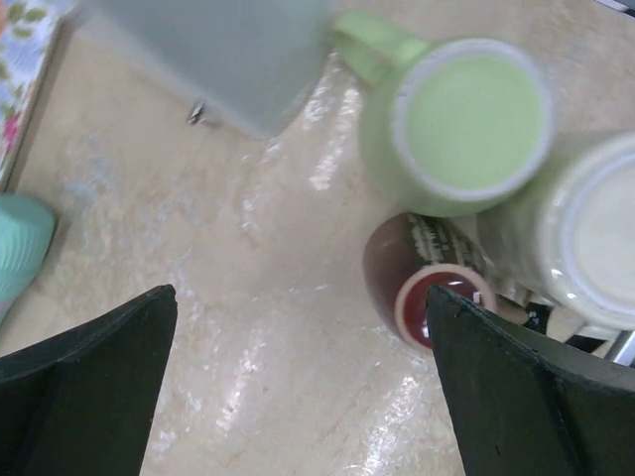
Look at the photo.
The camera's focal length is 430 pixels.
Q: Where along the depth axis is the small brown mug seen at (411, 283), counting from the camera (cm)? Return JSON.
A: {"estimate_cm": 18.0}
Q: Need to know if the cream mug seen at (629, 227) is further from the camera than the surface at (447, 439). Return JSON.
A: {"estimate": false}
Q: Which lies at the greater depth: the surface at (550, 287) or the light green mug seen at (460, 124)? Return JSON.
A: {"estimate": "surface at (550, 287)"}
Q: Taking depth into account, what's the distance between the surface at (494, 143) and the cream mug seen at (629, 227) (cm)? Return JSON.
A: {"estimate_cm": 6.7}
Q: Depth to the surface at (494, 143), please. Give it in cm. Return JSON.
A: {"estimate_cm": 15.4}
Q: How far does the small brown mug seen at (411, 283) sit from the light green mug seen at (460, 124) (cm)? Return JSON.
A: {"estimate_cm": 6.5}
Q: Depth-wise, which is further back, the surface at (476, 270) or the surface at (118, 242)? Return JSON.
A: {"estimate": "surface at (118, 242)"}
